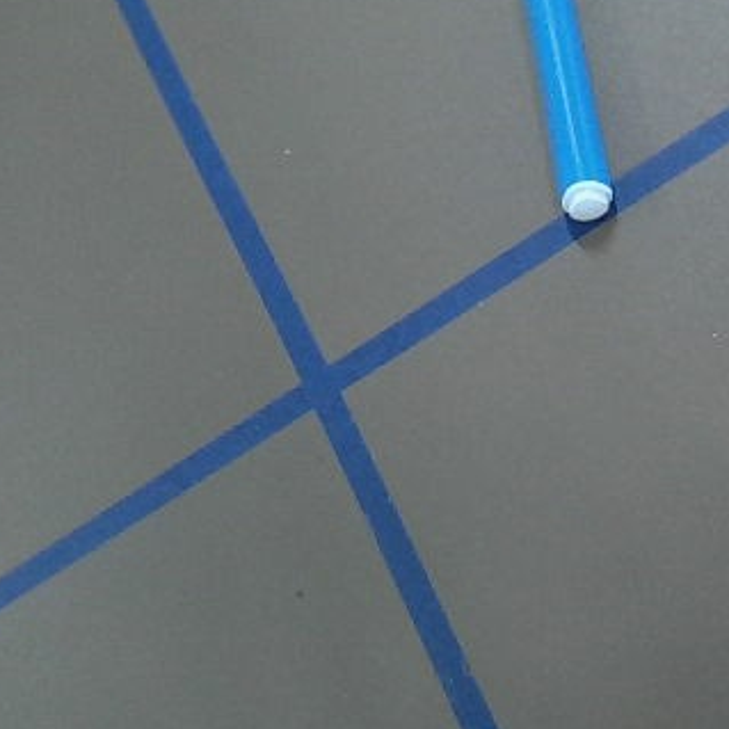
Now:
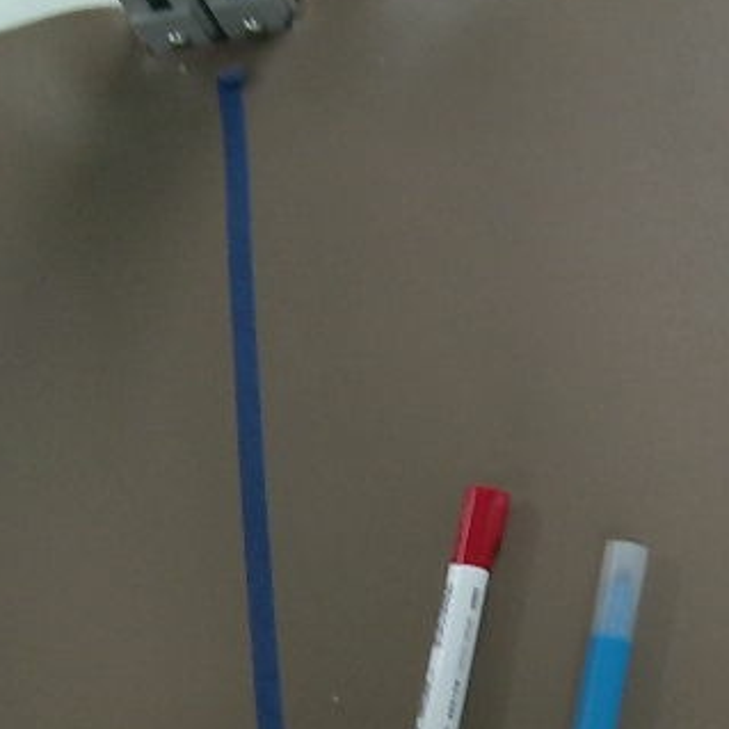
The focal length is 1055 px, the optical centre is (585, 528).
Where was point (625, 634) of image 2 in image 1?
out of view
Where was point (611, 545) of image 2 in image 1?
out of view
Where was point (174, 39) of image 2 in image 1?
out of view
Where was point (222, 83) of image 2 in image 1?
out of view
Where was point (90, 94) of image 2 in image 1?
out of view
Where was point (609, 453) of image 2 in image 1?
out of view
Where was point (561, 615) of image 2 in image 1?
out of view
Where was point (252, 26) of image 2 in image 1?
out of view
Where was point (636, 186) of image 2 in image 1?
out of view
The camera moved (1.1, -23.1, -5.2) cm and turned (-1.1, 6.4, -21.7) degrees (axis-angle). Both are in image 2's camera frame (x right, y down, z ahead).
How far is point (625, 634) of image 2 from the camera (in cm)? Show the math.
Match in image 1: out of view, so can't triangulate
Depth ≈ 38.6 cm
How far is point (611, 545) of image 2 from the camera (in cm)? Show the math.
Match in image 1: out of view, so can't triangulate
Depth ≈ 39.7 cm
